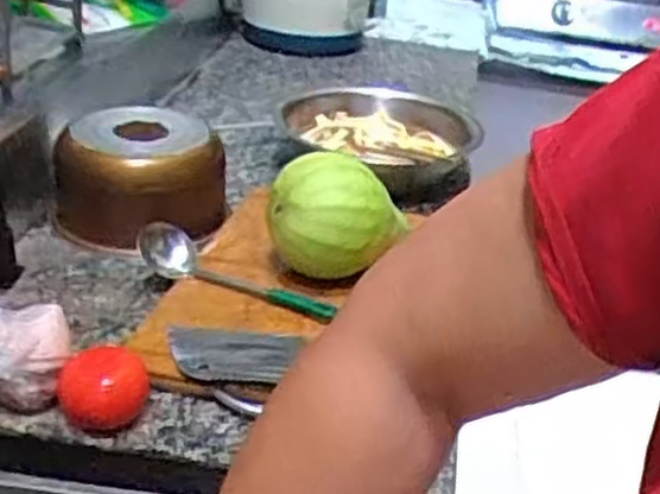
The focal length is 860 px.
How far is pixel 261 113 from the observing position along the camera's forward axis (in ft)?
4.747

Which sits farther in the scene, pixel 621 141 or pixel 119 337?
pixel 119 337

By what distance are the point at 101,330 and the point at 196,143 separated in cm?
25.0

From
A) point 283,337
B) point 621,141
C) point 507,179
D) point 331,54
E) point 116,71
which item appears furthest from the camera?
point 331,54

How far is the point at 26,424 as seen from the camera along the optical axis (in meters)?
0.706

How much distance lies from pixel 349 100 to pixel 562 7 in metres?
0.885

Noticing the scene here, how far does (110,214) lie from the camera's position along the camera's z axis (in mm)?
1018

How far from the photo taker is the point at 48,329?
70.6 cm

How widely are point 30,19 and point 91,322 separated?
0.491m

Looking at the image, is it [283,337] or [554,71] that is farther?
[554,71]

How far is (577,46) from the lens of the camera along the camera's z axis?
1881 mm

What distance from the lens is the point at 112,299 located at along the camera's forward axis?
0.880 metres

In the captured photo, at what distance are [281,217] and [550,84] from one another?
1102mm

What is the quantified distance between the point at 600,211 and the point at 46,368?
547 mm

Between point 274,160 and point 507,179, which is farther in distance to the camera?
point 274,160

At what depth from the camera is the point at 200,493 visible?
66.0 centimetres

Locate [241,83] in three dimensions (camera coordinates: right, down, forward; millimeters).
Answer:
(-152, -283, 1521)

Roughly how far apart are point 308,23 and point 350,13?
0.094 metres

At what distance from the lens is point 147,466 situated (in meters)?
0.682

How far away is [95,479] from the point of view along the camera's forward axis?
67.5cm

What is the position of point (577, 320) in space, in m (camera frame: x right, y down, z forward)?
(0.081, 0.024, 0.274)

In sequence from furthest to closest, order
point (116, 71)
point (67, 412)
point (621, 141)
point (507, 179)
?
1. point (116, 71)
2. point (67, 412)
3. point (507, 179)
4. point (621, 141)

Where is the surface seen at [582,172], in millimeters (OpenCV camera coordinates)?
(80, -24, 270)
